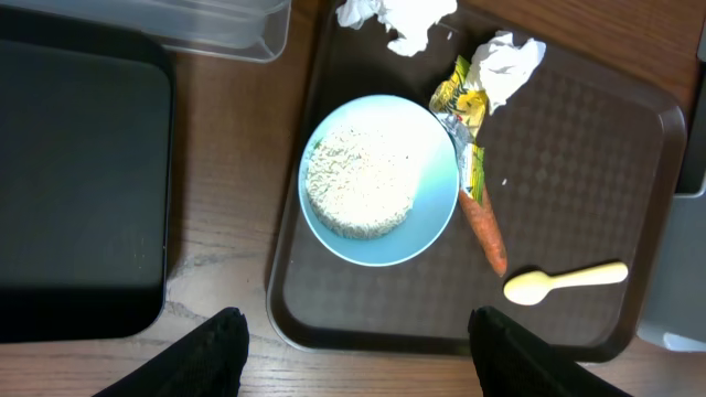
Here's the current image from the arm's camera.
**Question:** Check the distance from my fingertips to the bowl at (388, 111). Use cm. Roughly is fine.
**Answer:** 19 centimeters

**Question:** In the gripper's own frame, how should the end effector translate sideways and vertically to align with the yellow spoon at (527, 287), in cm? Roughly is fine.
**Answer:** 17 centimeters right / 16 centimeters down

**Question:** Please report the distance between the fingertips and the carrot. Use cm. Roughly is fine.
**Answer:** 24 centimeters

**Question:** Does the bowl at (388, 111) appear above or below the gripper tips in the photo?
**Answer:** above

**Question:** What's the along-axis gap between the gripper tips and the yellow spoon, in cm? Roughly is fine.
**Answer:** 20 centimeters

